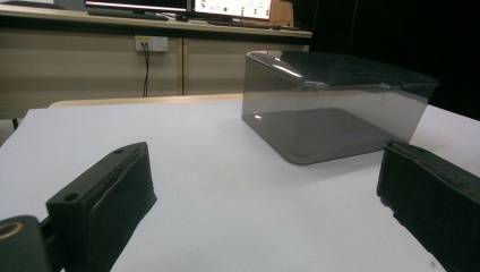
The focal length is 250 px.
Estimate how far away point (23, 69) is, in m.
1.15
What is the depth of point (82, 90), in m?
1.30
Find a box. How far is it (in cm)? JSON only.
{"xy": [333, 104], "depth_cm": 26.6}
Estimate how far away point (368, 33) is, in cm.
140.0
